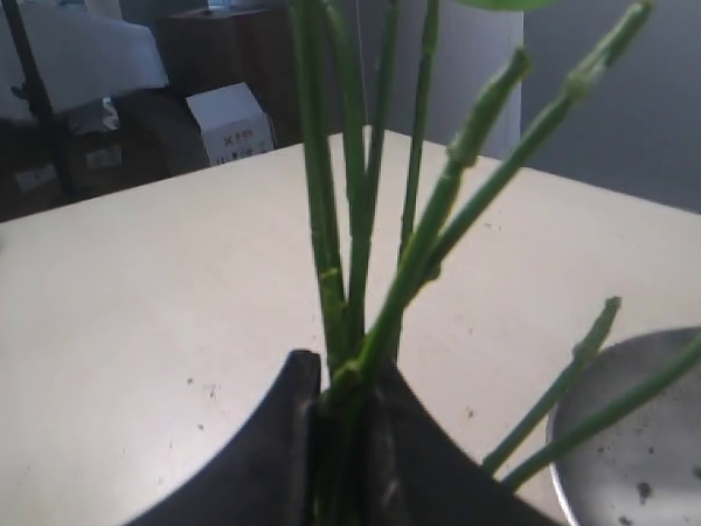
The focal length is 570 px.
Find how much deeper the spot at pixel <144, 153> is than the spot at pixel <129, 414> in this image. (in centimetres) Use a full sentence.
The distance from the camera to the spot at pixel <144, 153> exceeds that to the spot at pixel <129, 414> by 161.3 cm.
How far is the spot at pixel <132, 181> to the spot at pixel <129, 414>, in centimetres? Use a full sentence.
Between the spot at pixel <132, 181> and the spot at pixel <129, 414>, the distance is 165.2 cm.
Say the depth of the spot at pixel <242, 195>. (in centimetres) Use a full sentence.
The camera sees the spot at pixel <242, 195> at a depth of 74.9 cm.
Work out how far the spot at pixel <132, 181> is from the camera's viewpoint. (in centimetres) Answer in a sentence.
The distance from the camera to the spot at pixel <132, 181> comes out to 189.3 cm.
How far off is the spot at pixel <279, 355> from whoever took this picture, in centimetres? Use a full sentence.
The spot at pixel <279, 355> lies at roughly 42.8 cm from the camera.
Compute the norm of the vector from the spot at pixel <279, 355> to the spot at pixel <247, 333>. (in centimetres) Use a full sentence.
A straight line from the spot at pixel <279, 355> to the spot at pixel <247, 333> would be 4.5 cm long.
